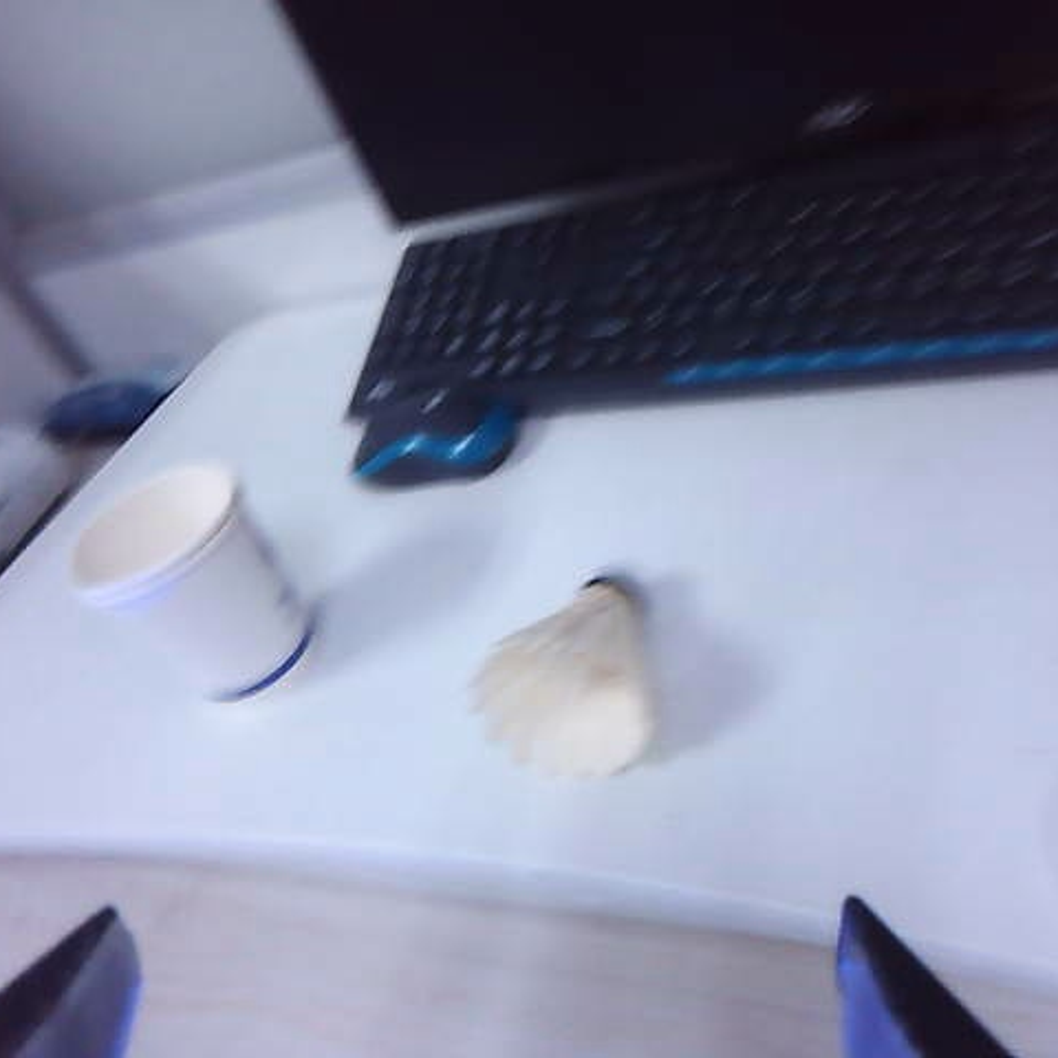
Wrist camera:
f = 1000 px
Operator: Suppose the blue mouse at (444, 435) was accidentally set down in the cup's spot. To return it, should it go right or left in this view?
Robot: Right.
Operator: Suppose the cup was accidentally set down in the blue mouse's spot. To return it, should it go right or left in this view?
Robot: Left.
